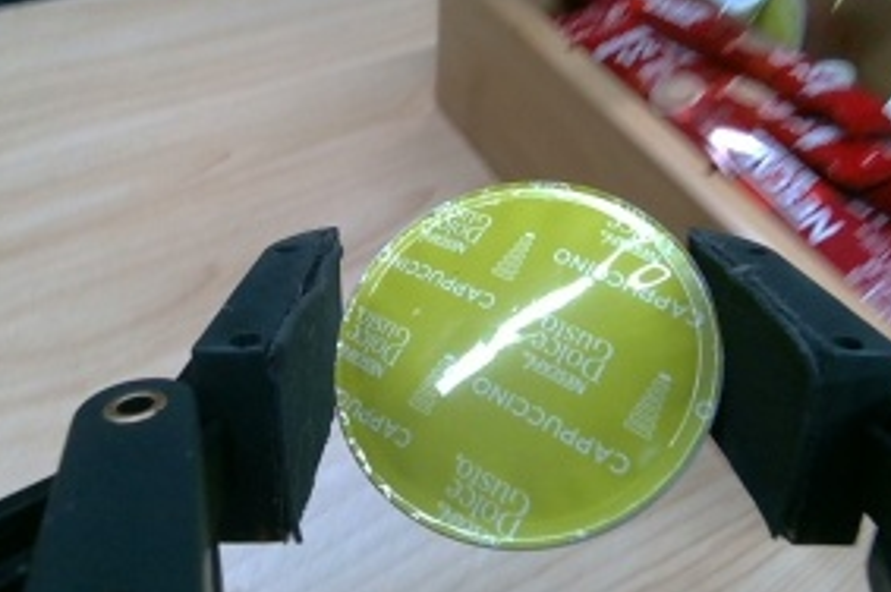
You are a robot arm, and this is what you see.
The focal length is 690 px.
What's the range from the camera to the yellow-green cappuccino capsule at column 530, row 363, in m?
0.080 meters

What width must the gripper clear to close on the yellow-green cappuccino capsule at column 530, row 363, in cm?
4.6 centimeters

